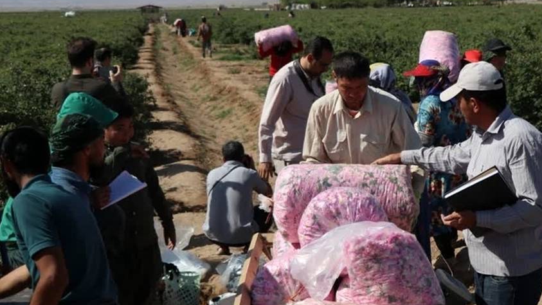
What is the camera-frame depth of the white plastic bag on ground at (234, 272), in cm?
604.3
